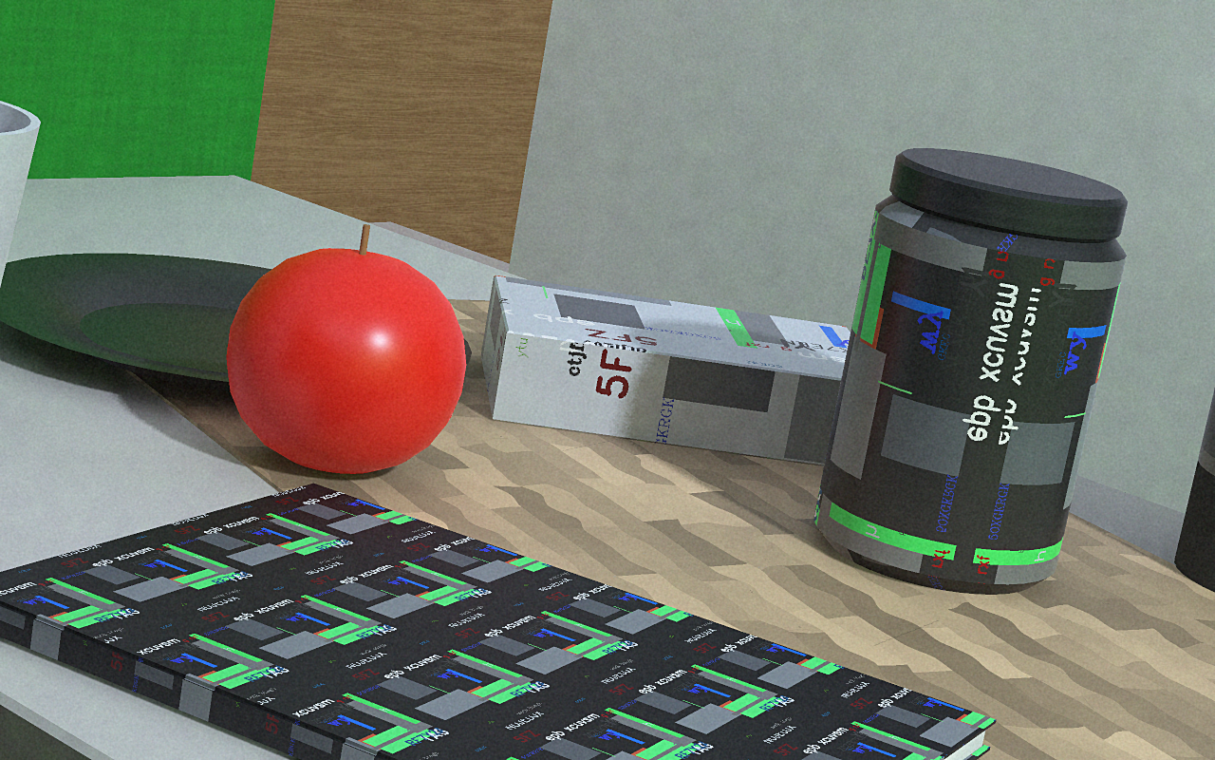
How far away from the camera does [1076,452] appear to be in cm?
85.6

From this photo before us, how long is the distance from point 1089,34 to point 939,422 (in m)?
0.536

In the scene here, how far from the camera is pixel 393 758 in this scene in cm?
61.2

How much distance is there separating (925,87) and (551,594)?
697 mm

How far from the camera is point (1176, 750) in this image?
2.423ft

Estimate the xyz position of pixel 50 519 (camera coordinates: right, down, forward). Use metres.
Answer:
(-0.171, 0.043, 0.771)

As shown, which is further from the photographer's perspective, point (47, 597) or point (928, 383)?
point (928, 383)

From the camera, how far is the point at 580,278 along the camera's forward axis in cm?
155.4

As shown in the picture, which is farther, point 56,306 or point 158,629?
point 56,306

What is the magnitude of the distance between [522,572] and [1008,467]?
0.583 feet

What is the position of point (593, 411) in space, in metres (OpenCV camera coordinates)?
(-0.005, 0.012, 0.966)

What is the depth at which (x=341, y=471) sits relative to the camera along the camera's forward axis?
0.852 m

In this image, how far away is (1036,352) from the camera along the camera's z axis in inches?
32.55

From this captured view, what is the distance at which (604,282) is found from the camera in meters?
1.541

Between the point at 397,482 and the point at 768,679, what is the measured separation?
201mm

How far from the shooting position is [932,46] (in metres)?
1.375

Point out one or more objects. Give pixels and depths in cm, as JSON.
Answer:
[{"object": "box", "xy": [662, 370], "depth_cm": 96.4}]
